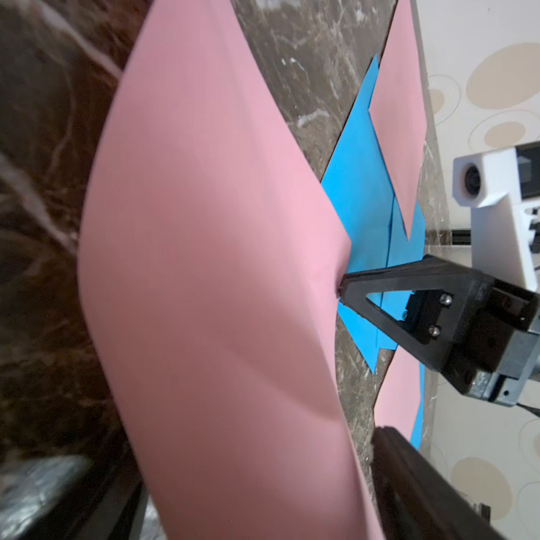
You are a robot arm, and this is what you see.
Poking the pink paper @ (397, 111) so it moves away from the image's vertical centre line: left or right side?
left
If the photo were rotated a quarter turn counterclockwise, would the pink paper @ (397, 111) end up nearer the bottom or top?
top
